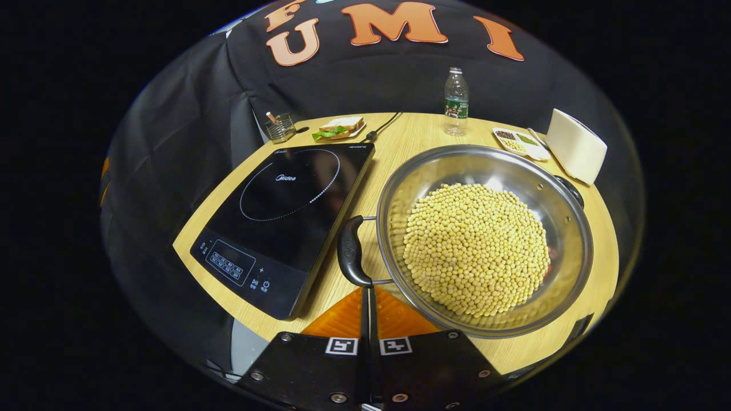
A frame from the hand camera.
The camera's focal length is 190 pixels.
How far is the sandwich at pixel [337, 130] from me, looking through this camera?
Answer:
It's about 0.464m away.
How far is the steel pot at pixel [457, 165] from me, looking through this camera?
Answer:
It's about 0.264m away.
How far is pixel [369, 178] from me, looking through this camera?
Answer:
It's about 0.348m away.
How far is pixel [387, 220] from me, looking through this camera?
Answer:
It's about 0.189m away.
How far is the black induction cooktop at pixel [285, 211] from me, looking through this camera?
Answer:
It's about 0.245m away.
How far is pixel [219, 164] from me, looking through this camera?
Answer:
It's about 0.647m away.
